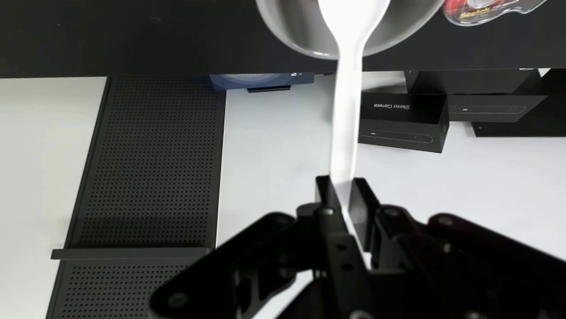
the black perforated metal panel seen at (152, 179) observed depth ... 76.1 cm.
